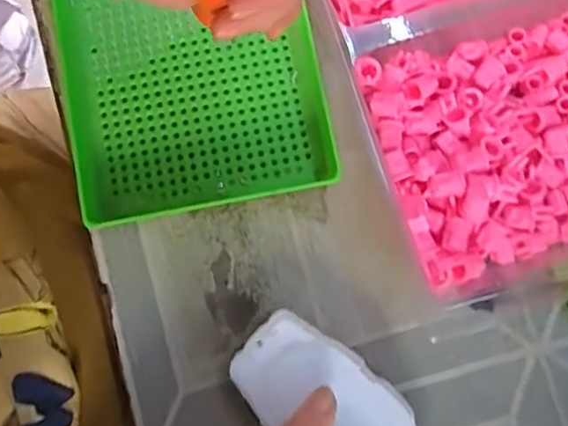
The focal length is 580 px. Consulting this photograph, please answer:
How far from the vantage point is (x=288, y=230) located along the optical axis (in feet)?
1.194

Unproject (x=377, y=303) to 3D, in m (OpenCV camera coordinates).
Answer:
(0.055, 0.051, 0.369)

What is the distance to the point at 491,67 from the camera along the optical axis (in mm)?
351

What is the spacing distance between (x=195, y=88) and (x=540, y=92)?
21.2 centimetres

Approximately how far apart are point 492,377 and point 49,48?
0.337m

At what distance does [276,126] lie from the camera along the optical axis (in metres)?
0.356

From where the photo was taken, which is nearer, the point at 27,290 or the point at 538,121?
the point at 27,290

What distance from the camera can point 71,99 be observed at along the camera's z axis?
349 millimetres

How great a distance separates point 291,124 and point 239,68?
4.8 cm

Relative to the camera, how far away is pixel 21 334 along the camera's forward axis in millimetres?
311

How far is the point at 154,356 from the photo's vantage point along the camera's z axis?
0.359m

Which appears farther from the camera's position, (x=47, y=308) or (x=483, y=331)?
(x=483, y=331)

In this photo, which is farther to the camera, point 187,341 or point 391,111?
point 187,341

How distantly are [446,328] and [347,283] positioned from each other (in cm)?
6.4

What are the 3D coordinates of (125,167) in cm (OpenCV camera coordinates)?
(-9.7, -2.9, 34.9)

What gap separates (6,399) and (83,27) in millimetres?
213

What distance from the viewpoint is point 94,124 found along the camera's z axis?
348 millimetres

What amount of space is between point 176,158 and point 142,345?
0.368 feet

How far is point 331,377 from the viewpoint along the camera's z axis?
326 millimetres

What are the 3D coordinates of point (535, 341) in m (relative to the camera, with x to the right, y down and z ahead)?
(0.148, 0.072, 0.373)

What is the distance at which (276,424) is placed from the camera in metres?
0.326
